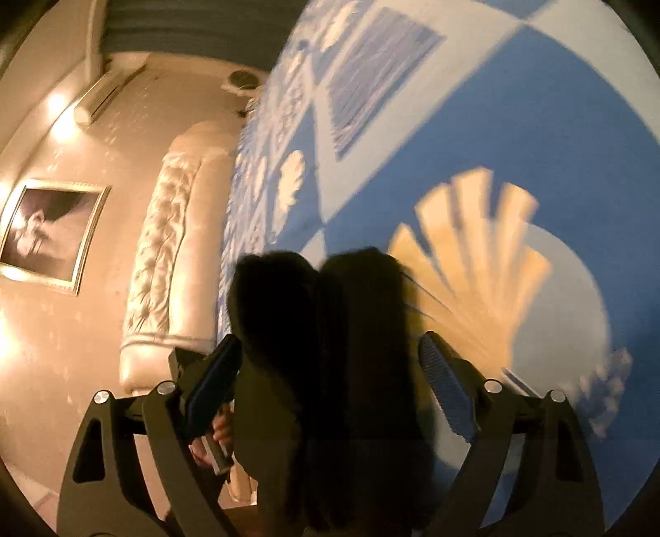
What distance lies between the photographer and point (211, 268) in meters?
1.280

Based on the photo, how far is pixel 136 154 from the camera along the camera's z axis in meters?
1.573

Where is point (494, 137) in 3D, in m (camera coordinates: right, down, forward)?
(0.074, -0.058, 0.086)

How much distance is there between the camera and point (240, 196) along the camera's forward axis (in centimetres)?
106.6

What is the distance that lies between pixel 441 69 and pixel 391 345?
168mm

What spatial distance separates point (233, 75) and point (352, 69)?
287.1cm

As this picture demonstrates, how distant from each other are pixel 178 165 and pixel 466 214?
1929 mm

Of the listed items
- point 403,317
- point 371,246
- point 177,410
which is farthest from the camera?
point 371,246

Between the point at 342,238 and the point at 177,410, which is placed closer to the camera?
the point at 177,410

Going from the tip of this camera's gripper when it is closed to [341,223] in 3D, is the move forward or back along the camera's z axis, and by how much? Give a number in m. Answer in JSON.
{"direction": "forward", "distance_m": 0.077}

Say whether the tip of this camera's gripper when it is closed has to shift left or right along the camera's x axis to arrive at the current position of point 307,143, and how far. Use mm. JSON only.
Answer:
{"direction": "left", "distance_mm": 33}

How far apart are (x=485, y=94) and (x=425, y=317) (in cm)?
11.9

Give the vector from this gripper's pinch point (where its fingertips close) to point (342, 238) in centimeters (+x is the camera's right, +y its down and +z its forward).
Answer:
(0.9, -5.9, 7.5)

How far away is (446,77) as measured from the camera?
4.30 inches

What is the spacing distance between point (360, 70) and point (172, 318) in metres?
1.326

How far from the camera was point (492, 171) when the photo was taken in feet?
0.290

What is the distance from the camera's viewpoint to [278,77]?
80.7 centimetres

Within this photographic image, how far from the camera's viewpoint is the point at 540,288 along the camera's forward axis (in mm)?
67

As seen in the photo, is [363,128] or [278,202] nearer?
[363,128]

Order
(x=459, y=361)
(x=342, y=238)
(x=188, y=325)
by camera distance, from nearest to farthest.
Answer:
(x=459, y=361) < (x=342, y=238) < (x=188, y=325)

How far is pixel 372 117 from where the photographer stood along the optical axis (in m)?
0.180

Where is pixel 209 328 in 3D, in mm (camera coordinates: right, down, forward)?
(-610, 313, 1153)

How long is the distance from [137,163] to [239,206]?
1511 millimetres

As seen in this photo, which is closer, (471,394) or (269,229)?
(471,394)

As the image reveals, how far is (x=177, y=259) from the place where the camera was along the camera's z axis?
4.098ft

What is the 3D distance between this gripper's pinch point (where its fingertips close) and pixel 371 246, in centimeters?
6.7

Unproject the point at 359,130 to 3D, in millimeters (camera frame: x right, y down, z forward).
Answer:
(26, -116, 195)
